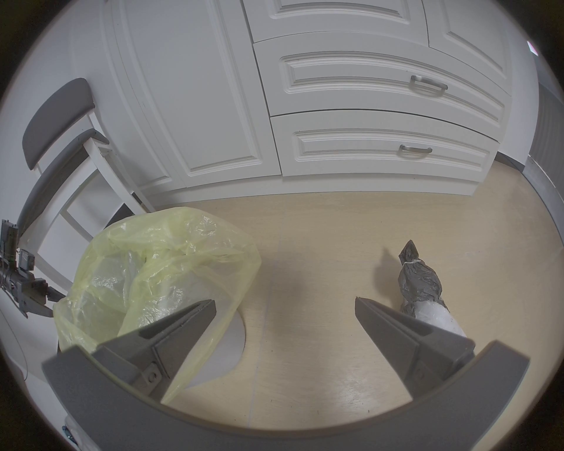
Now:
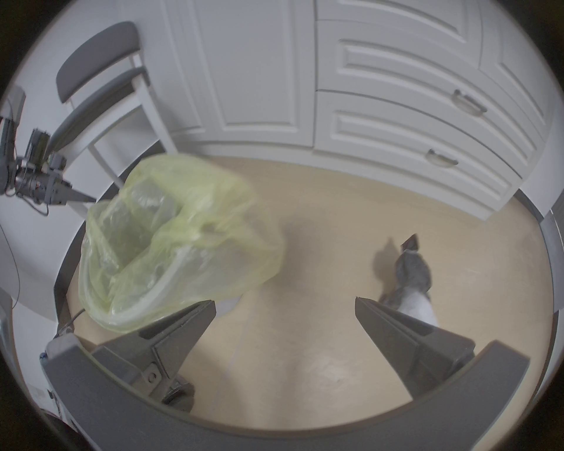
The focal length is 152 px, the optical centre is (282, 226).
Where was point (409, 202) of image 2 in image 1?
[393, 203]
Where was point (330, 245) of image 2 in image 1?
[323, 274]
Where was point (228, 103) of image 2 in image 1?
[188, 149]
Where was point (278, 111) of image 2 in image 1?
[237, 147]
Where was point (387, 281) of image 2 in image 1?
[393, 298]
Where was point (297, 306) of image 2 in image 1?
[304, 351]
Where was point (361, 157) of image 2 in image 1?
[332, 173]
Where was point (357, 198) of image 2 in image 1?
[339, 215]
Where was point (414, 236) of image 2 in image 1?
[410, 243]
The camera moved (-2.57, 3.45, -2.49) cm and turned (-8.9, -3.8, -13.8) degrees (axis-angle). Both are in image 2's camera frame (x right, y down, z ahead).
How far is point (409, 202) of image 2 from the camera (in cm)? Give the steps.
Match in image 1: (393, 203)
Lens distortion: too large to triangulate
Depth ≈ 40.9 cm
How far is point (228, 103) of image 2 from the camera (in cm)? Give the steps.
Match in image 1: (188, 149)
Lens distortion: too large to triangulate
Depth ≈ 41.3 cm
